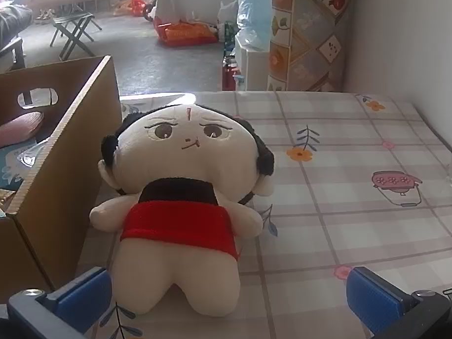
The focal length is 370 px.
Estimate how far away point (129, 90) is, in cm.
173.9
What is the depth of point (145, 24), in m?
2.867
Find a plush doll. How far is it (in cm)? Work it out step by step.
Position in the image: (184, 169)
Endpoints: (111, 199), (262, 224)
Apparent span = √((262 − 111)² + (224 − 199)²) = 153 px
True span ≈ 12.5 cm
Depth = focal length × true span / apparent span = 370 × 12.5 / 153 = 30.2 cm
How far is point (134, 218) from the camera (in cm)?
28.3
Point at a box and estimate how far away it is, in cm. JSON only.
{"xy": [31, 247], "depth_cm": 24.0}
